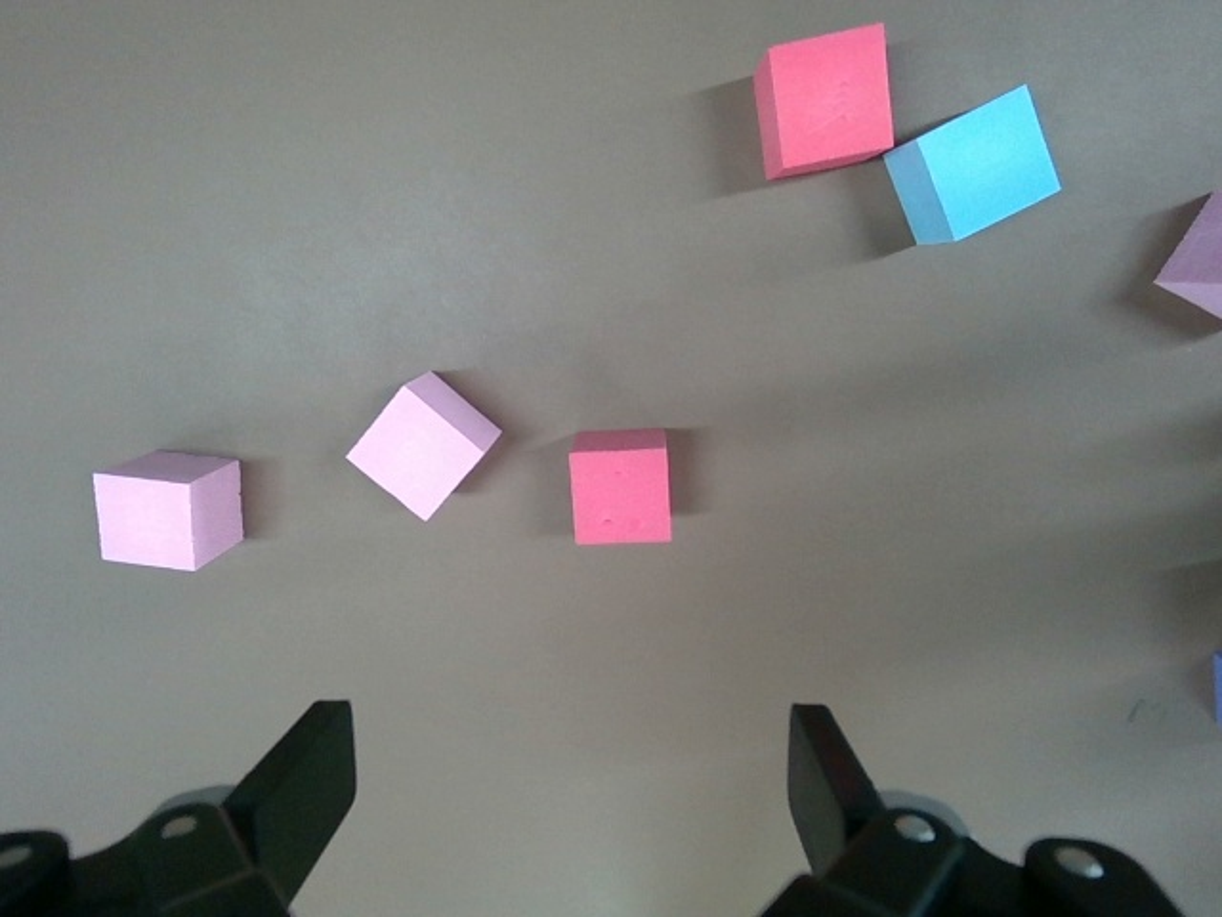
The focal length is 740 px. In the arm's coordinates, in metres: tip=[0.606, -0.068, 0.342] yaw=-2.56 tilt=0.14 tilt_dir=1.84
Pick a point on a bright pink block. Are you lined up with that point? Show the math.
Bright pink block: pixel (617, 467)
Spot straight below the gripper: (621, 461)
Offset right in the image: about -0.002 m
Offset up in the image: about -0.003 m
Image right, in the arm's axes = (cos(yaw), sin(yaw)) = (cos(-2.56), sin(-2.56)) = (-0.836, -0.549)
Image up, in the arm's axes = (-sin(yaw), cos(yaw)) = (0.549, -0.836)
Move = offset right * image right + offset up * image up = -0.002 * (-0.836, -0.549) + (-0.003) * (0.549, -0.836) = (0.000, 0.004) m
New position = tip + move = (0.606, -0.068) + (0.000, 0.004) = (0.606, -0.064) m
Length of the move = sqrt(0.000^2 + 0.004^2) = 0.004 m
Lined up (within 0.02 m)? 0.004 < 0.02, so yes
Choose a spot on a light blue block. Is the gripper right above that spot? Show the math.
Light blue block: pixel (982, 167)
Spot straight below the gripper: (621, 461)
Offset right in the image: about 0.198 m
Offset up in the image: about 0.162 m
Image right, in the arm's axes = (cos(yaw), sin(yaw)) = (cos(-2.56), sin(-2.56)) = (-0.836, -0.549)
Image up, in the arm's axes = (-sin(yaw), cos(yaw)) = (0.549, -0.836)
Move = offset right * image right + offset up * image up = 0.198 * (-0.836, -0.549) + 0.162 * (0.549, -0.836) = (-0.077, -0.244) m
New position = tip + move = (0.606, -0.068) + (-0.077, -0.244) = (0.529, -0.312) m
Length of the move = sqrt((-0.077)^2 + (-0.244)^2) = 0.256 m
Lined up (within 0.02 m)? 0.256 >= 0.02, so no
